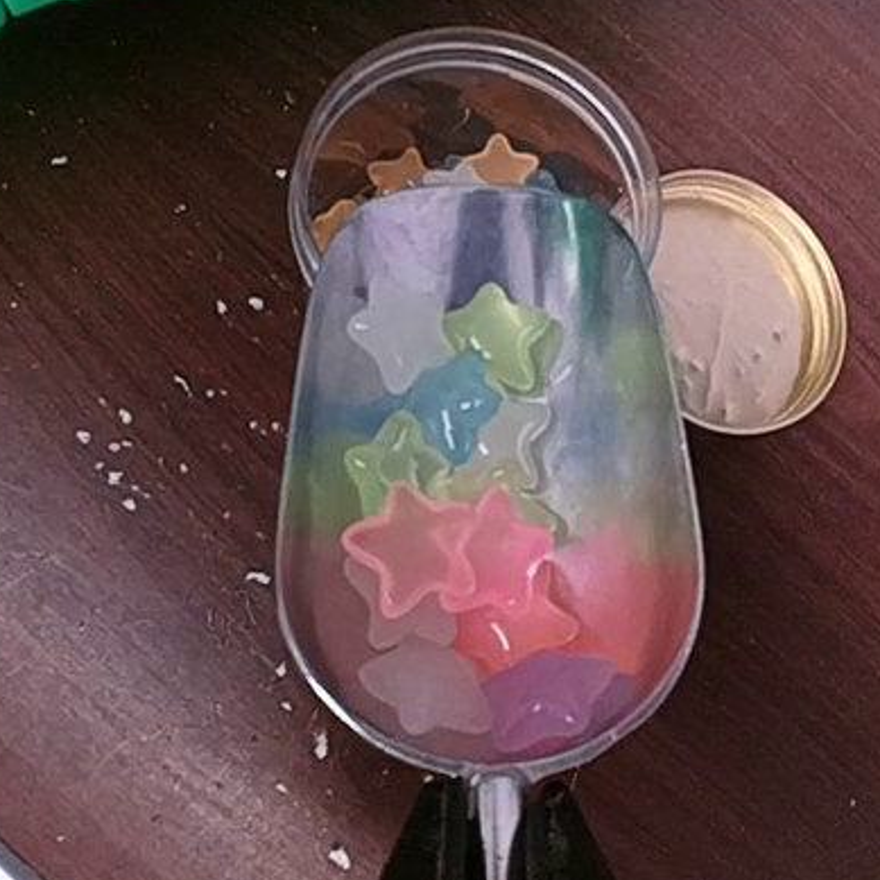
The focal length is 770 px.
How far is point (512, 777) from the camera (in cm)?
8.1
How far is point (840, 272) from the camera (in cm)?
24.7
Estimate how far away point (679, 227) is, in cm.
23.6
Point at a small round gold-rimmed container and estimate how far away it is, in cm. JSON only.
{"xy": [706, 202], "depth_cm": 24.0}
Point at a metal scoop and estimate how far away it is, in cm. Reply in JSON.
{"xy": [430, 634], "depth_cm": 9.1}
